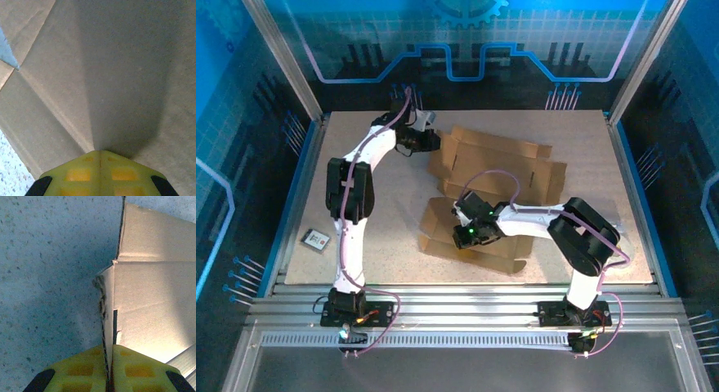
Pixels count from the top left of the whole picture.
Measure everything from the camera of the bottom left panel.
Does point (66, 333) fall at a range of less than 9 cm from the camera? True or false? False.
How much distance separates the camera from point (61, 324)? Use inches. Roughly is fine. 7 in.
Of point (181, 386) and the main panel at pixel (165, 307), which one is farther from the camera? The main panel at pixel (165, 307).
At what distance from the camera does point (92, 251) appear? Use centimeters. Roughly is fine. 21 cm.
